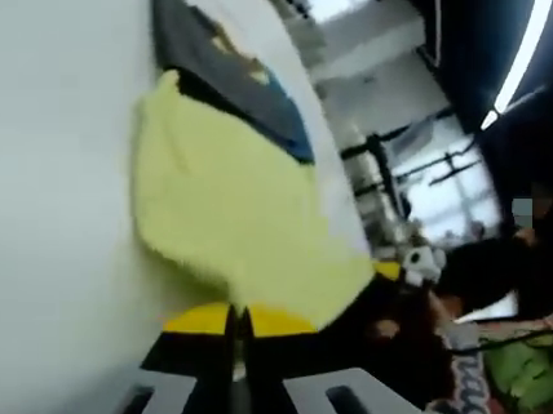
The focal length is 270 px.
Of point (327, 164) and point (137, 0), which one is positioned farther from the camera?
point (327, 164)

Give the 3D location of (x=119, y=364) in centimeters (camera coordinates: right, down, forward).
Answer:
(-7.9, 8.7, 11.1)

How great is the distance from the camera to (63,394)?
7.6 cm

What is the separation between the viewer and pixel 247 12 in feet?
1.904

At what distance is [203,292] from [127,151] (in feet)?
0.362

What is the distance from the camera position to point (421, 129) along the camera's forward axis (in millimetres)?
934

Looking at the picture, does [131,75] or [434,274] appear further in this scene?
[434,274]

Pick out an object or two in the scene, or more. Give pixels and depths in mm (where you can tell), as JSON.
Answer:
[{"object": "dark folded clothes", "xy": [219, 67], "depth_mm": 289}, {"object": "yellow garment", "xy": [225, 209]}]

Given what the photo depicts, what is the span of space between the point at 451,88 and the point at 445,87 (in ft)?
0.426

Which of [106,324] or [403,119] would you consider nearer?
[106,324]

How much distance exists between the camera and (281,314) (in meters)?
0.105

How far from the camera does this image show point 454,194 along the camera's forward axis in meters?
3.960

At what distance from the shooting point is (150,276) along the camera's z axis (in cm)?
14.8

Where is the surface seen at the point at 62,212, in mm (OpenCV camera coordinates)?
(-107, 4, 108)

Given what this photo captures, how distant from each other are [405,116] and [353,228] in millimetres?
4384

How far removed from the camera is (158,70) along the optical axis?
0.208 m

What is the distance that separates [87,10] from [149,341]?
0.254 metres

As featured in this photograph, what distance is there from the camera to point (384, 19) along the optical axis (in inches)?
134.54
